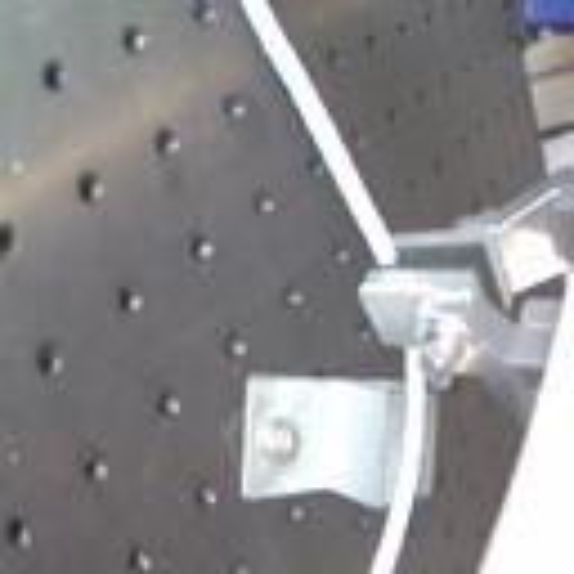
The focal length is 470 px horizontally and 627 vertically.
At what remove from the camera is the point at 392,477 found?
0.143 m

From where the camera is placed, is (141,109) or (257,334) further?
(257,334)

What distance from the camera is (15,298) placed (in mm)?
104

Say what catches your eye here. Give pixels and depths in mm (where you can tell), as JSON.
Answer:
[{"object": "cable", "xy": [316, 123]}, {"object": "bracket", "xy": [329, 437], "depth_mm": 160}]

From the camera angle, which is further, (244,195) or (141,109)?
(244,195)

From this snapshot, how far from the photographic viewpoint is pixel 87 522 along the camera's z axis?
0.113 m

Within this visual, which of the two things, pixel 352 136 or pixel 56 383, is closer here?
pixel 56 383

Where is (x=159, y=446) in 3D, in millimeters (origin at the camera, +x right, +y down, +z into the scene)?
(-35, 34, 127)

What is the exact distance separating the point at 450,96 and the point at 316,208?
105mm

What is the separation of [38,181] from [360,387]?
108 mm

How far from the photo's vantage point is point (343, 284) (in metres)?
0.170

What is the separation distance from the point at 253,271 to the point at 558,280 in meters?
0.262

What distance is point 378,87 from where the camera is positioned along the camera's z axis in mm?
185

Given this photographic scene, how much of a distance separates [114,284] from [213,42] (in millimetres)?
64

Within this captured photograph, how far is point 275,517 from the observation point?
150mm

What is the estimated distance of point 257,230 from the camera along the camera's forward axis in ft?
0.486

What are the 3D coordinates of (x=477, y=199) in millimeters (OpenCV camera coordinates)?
(102, -34, 231)

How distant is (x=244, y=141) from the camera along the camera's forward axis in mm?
146
